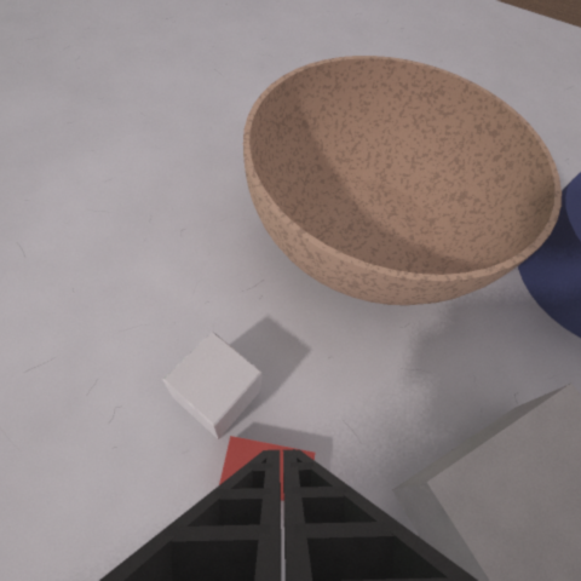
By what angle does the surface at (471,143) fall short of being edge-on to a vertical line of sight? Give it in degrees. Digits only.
20
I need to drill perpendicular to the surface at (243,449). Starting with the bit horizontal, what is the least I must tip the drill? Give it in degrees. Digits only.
90
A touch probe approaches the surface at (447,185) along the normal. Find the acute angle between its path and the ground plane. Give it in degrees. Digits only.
42
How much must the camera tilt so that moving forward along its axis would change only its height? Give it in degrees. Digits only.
31
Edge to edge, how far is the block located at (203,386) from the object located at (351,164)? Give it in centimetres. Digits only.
5
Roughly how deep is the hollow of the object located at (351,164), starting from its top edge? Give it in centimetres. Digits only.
7
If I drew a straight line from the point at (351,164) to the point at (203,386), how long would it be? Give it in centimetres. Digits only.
19
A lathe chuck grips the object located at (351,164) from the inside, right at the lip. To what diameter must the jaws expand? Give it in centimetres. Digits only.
16
